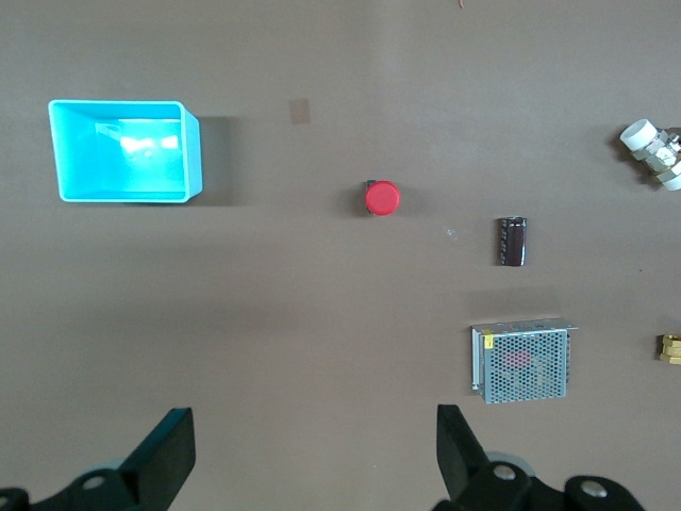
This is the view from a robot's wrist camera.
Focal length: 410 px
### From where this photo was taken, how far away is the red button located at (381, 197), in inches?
Looks like 17.9 inches.

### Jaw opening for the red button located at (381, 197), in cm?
It's about 3.7 centimeters across.

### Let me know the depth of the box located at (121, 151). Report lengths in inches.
Estimated at 20.1 inches.

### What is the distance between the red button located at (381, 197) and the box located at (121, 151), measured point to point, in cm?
The distance is about 33.0 centimeters.

